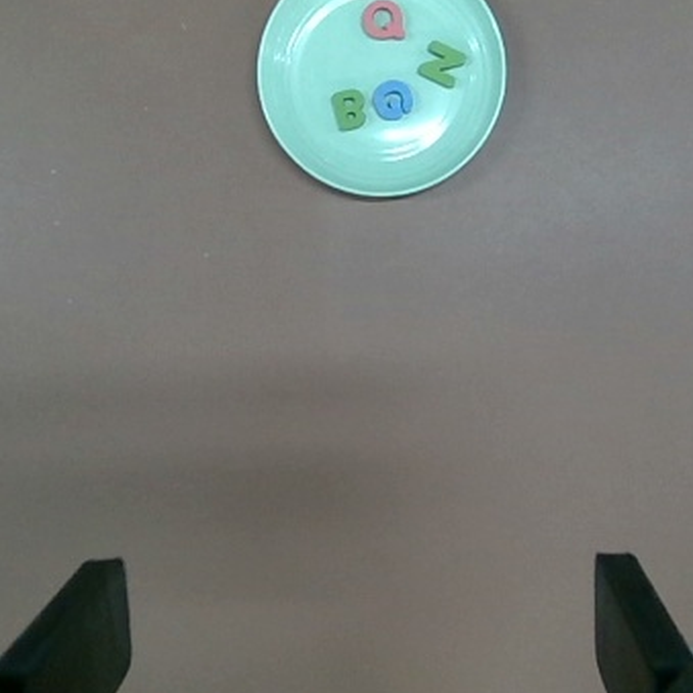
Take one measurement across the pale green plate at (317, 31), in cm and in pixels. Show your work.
True size ≈ 19.9 cm
Edges: (256, 72), (505, 72)
Apparent size = 505 - 256 = 249 px
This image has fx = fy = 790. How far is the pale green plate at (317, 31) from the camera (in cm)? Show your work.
Depth = focal length * true size / apparent size = 790 * 19.9 / 249 = 63.1 cm
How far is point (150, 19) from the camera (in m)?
0.656
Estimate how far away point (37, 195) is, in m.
0.664
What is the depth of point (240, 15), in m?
0.654
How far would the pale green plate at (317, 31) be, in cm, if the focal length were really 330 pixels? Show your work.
Depth = focal length * true size / apparent size = 330 * 19.9 / 249 = 26.4 cm
